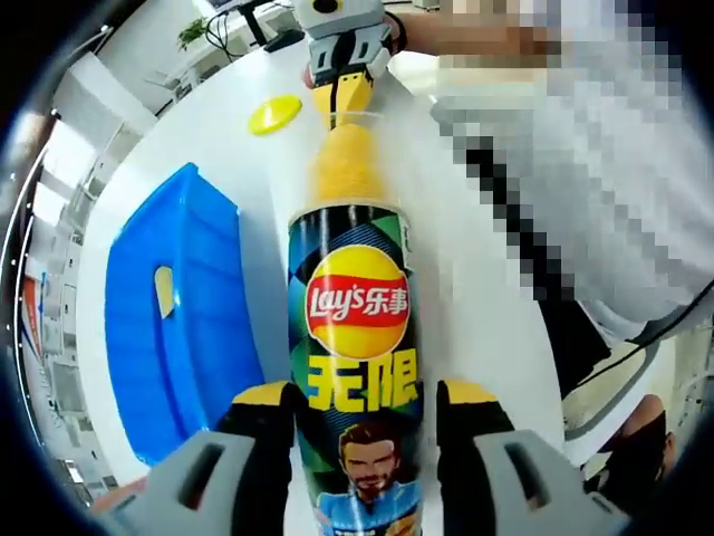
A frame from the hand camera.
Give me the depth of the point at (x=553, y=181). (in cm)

Along the camera's viewing axis, the point at (x=553, y=181) is 14.9cm out.

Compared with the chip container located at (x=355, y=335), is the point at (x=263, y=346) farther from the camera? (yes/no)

yes

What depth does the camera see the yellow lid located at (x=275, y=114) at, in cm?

In this image, the depth of the yellow lid located at (x=275, y=114) is roughly 22.1cm.

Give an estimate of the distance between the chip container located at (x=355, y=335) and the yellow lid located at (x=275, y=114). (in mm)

The segment joining the chip container located at (x=355, y=335) and the yellow lid located at (x=275, y=114) has a length of 272mm.

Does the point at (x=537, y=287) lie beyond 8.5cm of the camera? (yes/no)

yes

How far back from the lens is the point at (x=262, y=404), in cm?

In this image, the depth of the point at (x=262, y=404) is roughly 7.6cm.

